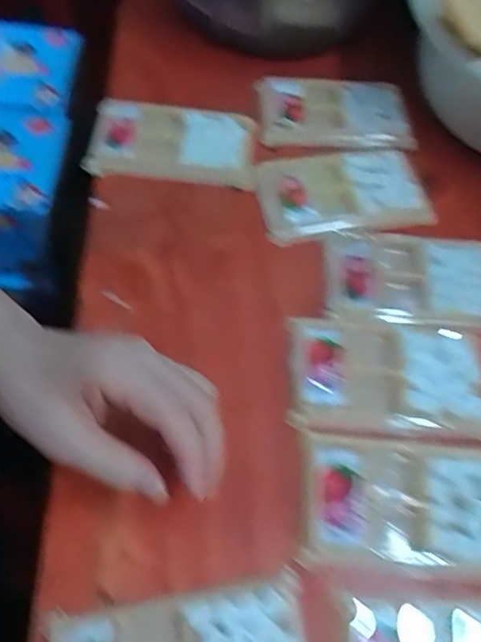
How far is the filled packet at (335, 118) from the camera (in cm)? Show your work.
Edges: (259, 111), (407, 115)
Actual span ≈ 13.5 cm
Span in the image = sqrt((407 - 259)^2 + (115 - 111)^2) = 148 px
Focal length ≈ 540 px
Depth = focal length * actual span / span in the image = 540 * 13.5 / 148 = 49.3 cm
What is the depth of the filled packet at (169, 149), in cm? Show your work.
Edges: (91, 136), (252, 150)
Actual span ≈ 13.8 cm
Span in the image = sqrt((252 - 91)^2 + (150 - 136)^2) = 162 px
Depth = focal length * actual span / span in the image = 540 * 13.8 / 162 = 46.0 cm
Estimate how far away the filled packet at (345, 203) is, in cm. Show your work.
Edges: (259, 204), (419, 182)
Actual span ≈ 13.3 cm
Span in the image = sqrt((419 - 259)^2 + (204 - 182)^2) = 162 px
Depth = focal length * actual span / span in the image = 540 * 13.3 / 162 = 44.3 cm
